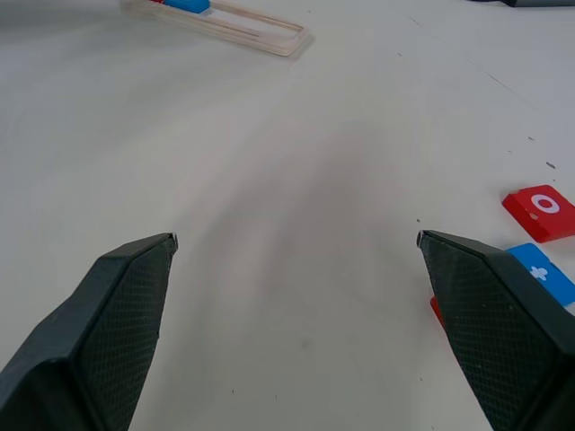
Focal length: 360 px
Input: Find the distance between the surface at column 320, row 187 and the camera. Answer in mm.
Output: roughly 189mm
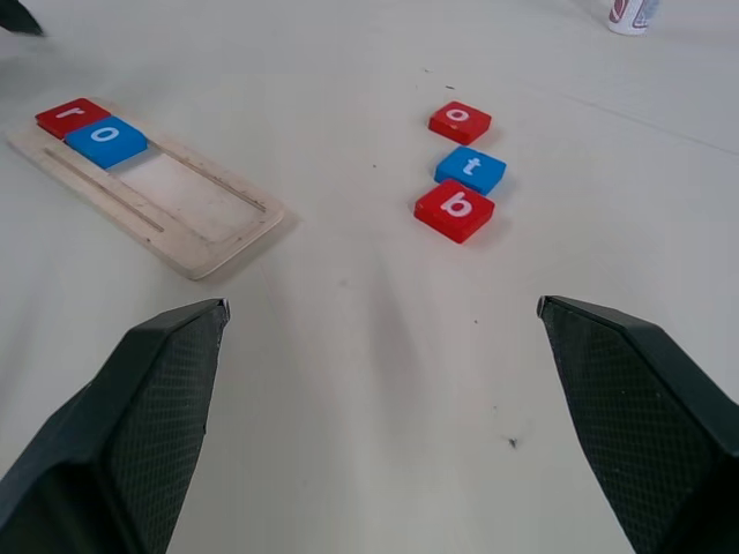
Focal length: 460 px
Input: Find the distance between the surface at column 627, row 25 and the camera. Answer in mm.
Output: roughly 411mm
